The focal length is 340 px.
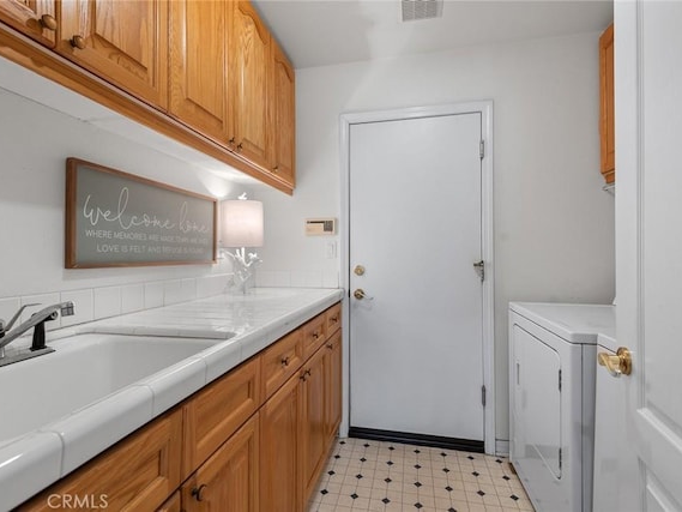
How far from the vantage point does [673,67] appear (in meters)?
0.63

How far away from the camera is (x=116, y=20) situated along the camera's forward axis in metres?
0.91

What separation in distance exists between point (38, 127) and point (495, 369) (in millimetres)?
2340

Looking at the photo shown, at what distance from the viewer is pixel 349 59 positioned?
7.37 feet

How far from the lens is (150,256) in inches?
55.5

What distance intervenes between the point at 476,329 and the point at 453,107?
1358 mm

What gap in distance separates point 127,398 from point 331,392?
4.99 ft

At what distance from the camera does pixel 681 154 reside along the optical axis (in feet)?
2.01

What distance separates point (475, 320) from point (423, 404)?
24.3 inches

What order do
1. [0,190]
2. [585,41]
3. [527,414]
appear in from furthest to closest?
1. [585,41]
2. [527,414]
3. [0,190]

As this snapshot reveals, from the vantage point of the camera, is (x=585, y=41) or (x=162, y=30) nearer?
(x=162, y=30)

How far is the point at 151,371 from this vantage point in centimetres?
103

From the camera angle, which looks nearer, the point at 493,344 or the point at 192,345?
the point at 192,345

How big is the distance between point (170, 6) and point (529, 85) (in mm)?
1927

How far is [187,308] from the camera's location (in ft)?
4.78

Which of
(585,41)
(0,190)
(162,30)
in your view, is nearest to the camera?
(0,190)

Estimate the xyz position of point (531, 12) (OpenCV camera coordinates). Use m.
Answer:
(1.01, -1.29, 1.83)

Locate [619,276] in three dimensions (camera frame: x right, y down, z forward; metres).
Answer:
(0.68, 0.05, 0.84)

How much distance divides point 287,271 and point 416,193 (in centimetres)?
99

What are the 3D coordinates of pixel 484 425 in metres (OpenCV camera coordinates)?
(0.86, 1.01, 2.07)

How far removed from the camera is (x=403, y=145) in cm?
218

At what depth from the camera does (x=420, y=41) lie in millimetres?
2061
